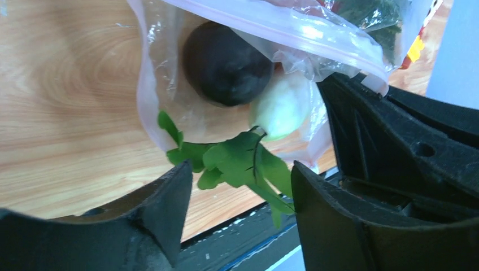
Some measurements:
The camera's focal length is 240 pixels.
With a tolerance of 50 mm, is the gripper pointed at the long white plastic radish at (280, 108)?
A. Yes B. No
A.

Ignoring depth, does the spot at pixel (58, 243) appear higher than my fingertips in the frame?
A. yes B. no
B.

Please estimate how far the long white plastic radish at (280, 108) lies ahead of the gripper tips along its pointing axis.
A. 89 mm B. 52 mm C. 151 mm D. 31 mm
B.

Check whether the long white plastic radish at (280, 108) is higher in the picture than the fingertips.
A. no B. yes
B.

